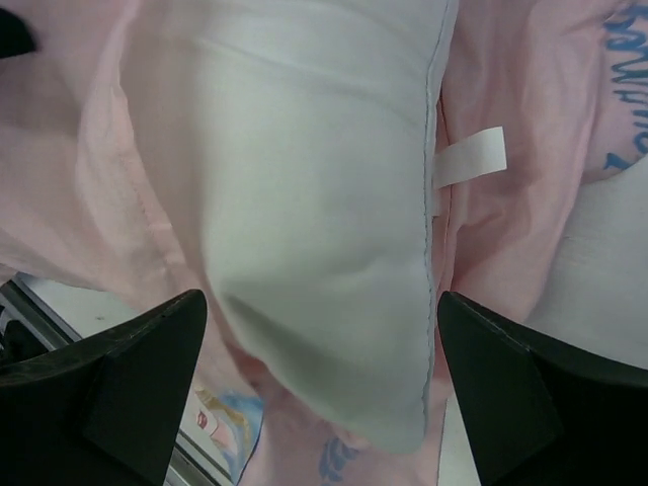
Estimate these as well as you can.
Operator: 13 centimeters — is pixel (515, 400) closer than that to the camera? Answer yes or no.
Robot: yes
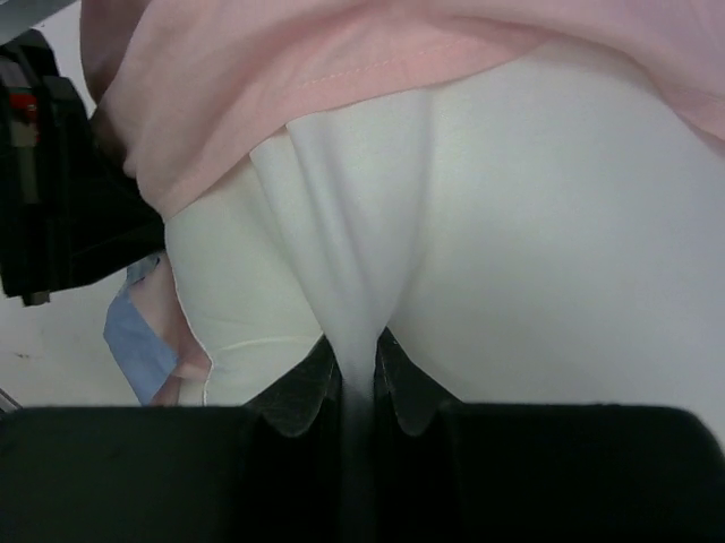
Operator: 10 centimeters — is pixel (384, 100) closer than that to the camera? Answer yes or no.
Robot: no
